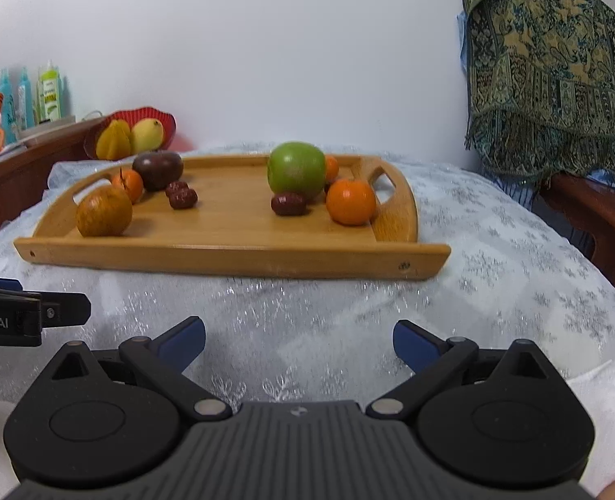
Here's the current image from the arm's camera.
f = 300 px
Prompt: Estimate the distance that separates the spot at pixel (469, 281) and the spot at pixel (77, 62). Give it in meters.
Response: About 1.051m.

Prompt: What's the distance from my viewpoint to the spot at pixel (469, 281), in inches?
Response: I'd say 7.9in.

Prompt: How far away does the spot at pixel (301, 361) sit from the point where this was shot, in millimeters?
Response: Roughly 151mm from the viewpoint.

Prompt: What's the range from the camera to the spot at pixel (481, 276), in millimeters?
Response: Estimated at 205mm.

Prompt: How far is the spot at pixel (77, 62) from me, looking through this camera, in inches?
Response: About 22.3in.

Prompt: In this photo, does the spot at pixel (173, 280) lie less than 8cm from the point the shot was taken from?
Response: No

